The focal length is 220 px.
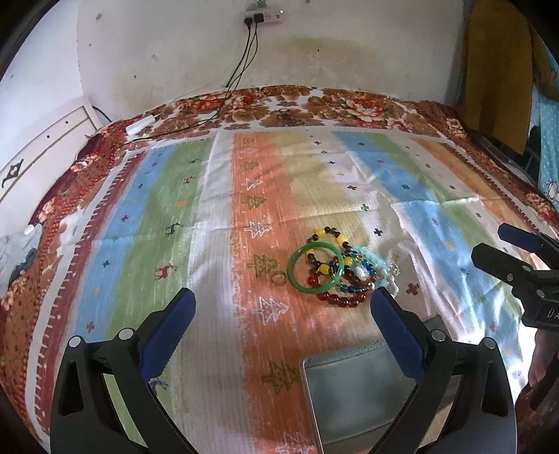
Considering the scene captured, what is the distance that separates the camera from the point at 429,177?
47.0 centimetres

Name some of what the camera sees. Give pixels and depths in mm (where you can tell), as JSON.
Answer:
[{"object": "small ring", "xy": [278, 278]}, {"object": "striped cloth", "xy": [217, 217], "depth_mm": 354}, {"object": "green bangle", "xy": [315, 268]}, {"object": "white adapter", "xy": [139, 124], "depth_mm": 700}, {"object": "white headboard", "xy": [42, 149]}, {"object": "floral bedspread", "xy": [349, 104], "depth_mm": 778}]

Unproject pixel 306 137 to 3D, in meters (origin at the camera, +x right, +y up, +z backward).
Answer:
(0.069, 0.276, -0.591)

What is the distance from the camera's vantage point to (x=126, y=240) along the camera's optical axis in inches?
12.08

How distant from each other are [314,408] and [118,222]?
1.462ft

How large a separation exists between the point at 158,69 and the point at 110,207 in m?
0.763

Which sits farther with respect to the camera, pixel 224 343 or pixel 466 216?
pixel 466 216

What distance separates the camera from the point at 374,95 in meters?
0.829

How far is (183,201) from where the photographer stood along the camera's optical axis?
0.382 meters

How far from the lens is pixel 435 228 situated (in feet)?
1.084

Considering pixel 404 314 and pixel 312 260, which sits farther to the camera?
pixel 312 260

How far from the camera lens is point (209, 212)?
14.28 inches

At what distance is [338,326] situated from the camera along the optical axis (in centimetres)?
22.4

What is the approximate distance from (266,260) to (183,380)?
7.50 inches

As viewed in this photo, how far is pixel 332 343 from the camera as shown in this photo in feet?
0.690

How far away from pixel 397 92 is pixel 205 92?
0.984 meters

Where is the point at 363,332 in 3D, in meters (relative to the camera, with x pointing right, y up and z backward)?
(0.093, -0.119, -0.217)

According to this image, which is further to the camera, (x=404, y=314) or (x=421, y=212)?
(x=421, y=212)
